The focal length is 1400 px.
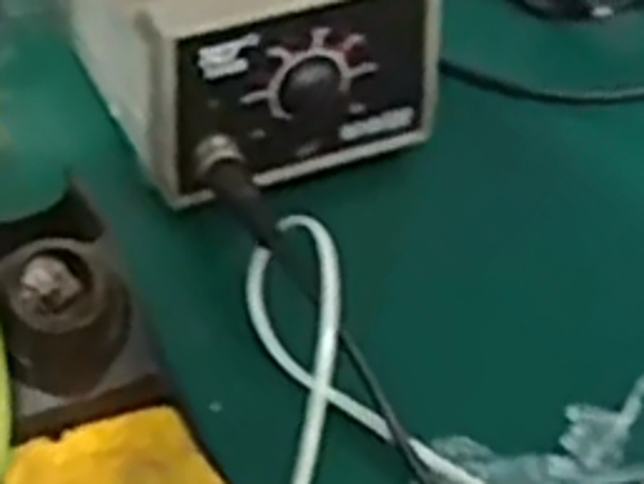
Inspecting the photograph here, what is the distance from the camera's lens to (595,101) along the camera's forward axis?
622 mm

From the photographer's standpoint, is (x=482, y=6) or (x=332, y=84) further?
(x=482, y=6)

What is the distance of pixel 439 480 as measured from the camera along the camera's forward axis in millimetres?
470

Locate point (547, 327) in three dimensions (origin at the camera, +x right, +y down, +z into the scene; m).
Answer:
(0.094, 0.036, 0.590)

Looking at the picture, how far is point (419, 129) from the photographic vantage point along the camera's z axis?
1.887ft

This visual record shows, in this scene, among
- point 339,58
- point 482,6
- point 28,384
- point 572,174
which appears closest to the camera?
point 28,384

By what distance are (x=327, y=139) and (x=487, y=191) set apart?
3.41 inches

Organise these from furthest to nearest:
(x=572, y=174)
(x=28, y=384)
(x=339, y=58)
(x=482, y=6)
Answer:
(x=482, y=6) → (x=572, y=174) → (x=339, y=58) → (x=28, y=384)

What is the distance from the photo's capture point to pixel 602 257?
58.3cm

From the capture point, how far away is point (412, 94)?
561mm

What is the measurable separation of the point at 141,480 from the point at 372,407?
0.291 feet

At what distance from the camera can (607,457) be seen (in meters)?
0.485

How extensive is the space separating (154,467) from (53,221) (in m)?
0.100

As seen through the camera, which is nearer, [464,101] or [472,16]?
[464,101]

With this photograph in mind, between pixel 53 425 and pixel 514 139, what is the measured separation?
25.5cm

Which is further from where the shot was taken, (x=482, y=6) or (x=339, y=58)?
(x=482, y=6)

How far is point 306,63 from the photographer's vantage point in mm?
531

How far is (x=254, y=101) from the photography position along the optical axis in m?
0.531

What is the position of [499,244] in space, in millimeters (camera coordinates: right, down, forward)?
(76, 1, 600)

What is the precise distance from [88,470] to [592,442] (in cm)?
17.2

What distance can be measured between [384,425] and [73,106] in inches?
8.24

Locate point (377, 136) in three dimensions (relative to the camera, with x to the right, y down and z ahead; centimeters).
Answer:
(2.2, -4.2, 56.6)

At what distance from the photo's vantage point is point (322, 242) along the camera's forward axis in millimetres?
483
